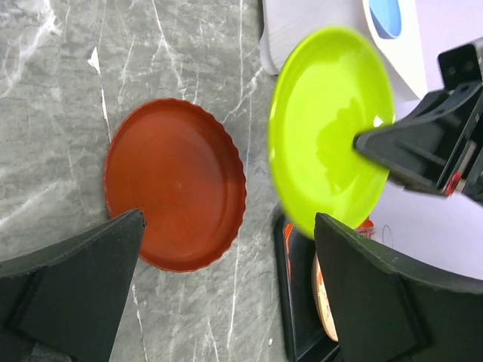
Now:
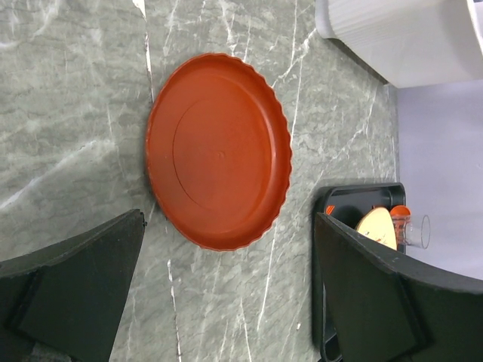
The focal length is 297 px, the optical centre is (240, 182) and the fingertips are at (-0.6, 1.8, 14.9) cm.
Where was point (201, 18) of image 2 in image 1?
[151, 69]
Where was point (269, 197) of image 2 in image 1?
[227, 219]
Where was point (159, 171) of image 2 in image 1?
[118, 204]
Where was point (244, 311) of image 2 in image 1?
[212, 329]
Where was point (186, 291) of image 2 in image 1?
[152, 313]
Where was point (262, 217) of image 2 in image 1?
[222, 238]
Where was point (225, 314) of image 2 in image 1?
[193, 333]
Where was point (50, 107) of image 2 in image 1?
[15, 156]
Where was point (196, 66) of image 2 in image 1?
[148, 111]
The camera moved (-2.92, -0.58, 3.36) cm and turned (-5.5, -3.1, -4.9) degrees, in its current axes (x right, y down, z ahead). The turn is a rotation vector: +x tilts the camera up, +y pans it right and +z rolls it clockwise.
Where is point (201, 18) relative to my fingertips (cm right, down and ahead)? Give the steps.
In image 1: (151, 69)
Lens distortion: small
With the camera's turn undone = (151, 69) rotated by (5.5, 3.1, 4.9) degrees = (176, 30)
Disparity in x = 176 - 201 = -25 px
Pixels from centre = 176 - 240 = -64 px
Depth = (focal length · move right - pixels from centre · move ahead) / disparity = (297 · (-2.92) - (-64) · 3.36) / (-25) = (-867.24 - (-215.04)) / (-25) = -652.2 / (-25) = 26.1 cm
Right of the camera ≈ -3.5 cm
Down from the camera ≈ -14.7 cm
From the fingertips = (right, down, depth) - fingertips = (-3.5, -14.7, 26.1) - (-0.6, 1.8, 14.9) = (-2.9, -16.5, 11.2) cm
Between the fingers? no
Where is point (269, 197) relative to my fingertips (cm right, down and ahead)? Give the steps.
In image 1: (227, 219)
Lens distortion: small
With the camera's turn undone = (227, 219) rotated by (5.5, 3.1, 4.9) degrees = (241, 190)
Disparity in x = 241 - 269 = -28 px
Pixels from centre = 241 - 240 = 1 px
Depth = (focal length · move right - pixels from centre · move ahead) / disparity = (297 · (-2.92) - 1 · 3.36) / (-28) = (-867.24 - 3.36) / (-28) = -870.6 / (-28) = 31.1 cm
Right of the camera = (x - centre x) · depth / focal length = (269 - 240) · 31.1 / 297 = 3.0 cm
Down from the camera = (y - centre y) · depth / focal length = (197 - 182) · 31.1 / 297 = 1.6 cm
From the fingertips = (right, down, depth) - fingertips = (3.0, 1.6, 31.1) - (-0.6, 1.8, 14.9) = (3.6, -0.2, 16.2) cm
Between the fingers? no
